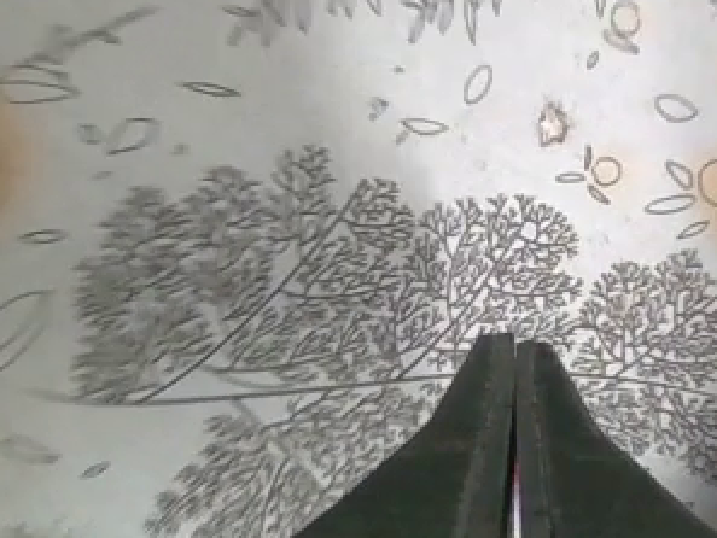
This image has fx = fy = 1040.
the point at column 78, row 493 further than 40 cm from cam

No.

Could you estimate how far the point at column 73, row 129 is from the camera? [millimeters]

180 mm.

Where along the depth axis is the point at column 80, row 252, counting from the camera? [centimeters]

18 cm.

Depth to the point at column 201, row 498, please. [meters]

0.19 m.

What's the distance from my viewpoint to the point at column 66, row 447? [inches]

7 in.

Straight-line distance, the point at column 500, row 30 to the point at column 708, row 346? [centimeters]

7 cm.

